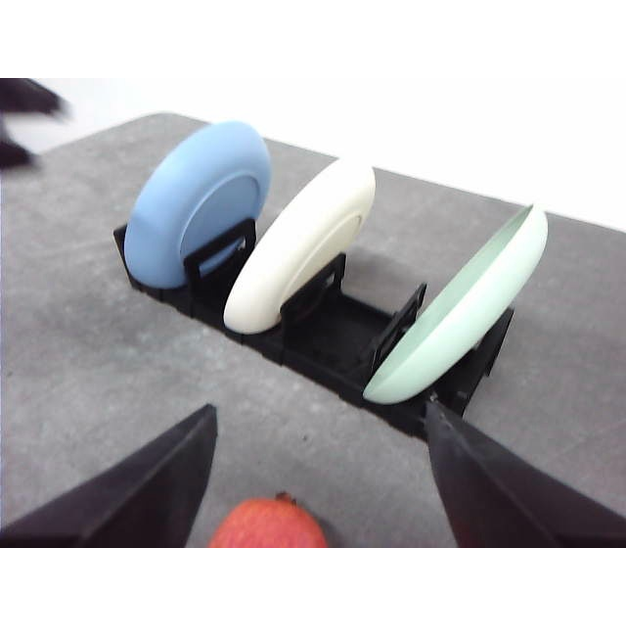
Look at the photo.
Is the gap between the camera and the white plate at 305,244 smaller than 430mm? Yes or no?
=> yes
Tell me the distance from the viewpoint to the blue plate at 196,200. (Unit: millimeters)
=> 399
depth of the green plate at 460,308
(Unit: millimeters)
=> 265
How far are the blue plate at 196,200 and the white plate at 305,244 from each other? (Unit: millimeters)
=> 127
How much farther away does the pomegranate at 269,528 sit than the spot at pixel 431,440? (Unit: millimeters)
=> 136
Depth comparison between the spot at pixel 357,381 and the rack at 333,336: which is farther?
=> rack at 333,336
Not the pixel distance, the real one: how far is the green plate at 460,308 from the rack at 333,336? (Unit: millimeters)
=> 214
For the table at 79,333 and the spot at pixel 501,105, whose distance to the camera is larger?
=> spot at pixel 501,105
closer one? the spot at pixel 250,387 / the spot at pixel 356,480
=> spot at pixel 356,480
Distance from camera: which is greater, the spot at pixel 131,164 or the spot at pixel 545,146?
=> spot at pixel 131,164
